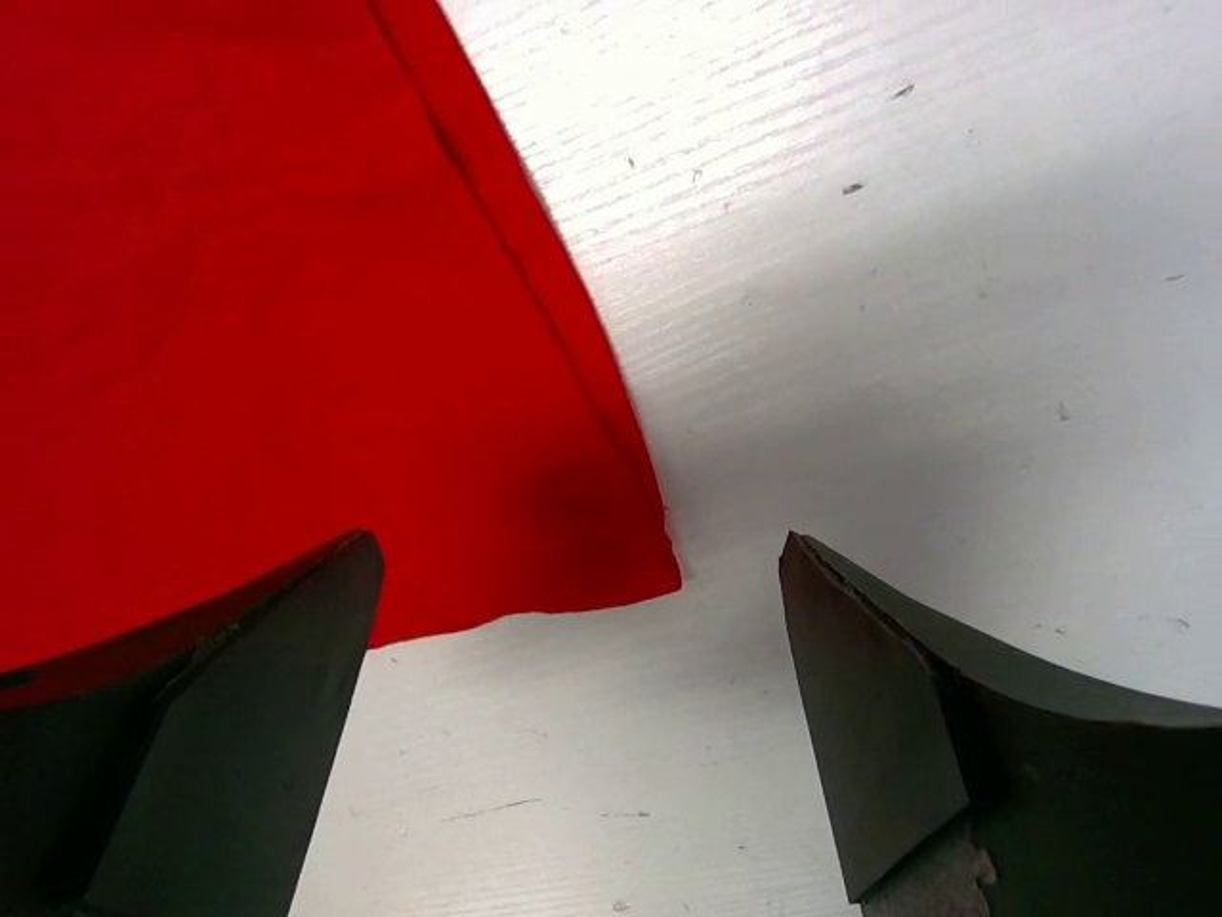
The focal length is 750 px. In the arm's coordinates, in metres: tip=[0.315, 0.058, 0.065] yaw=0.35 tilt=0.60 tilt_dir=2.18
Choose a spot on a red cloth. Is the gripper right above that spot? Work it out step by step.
Red cloth: at (298, 316)
Where the gripper would land: (624, 471)
Gap right in the picture ≈ -0.090 m
Gap up in the picture ≈ 0.038 m
Picture right, in the arm's axes = (cos(yaw), sin(yaw)) = (cos(0.35), sin(0.35)) = (0.939, 0.343)
Picture up, in the arm's axes = (-sin(yaw), cos(yaw)) = (-0.343, 0.939)
Move = gap right × picture right + gap up × picture up = -0.090 × (0.939, 0.343) + 0.038 × (-0.343, 0.939) = (-0.098, 0.005) m
Target = tip + move = (0.315, 0.058) + (-0.098, 0.005) = (0.217, 0.063) m
Length of the move = √((-0.098)² + 0.005²) = 0.098 m
Lined up (within 0.02 m)? 0.098 ≥ 0.02, so no
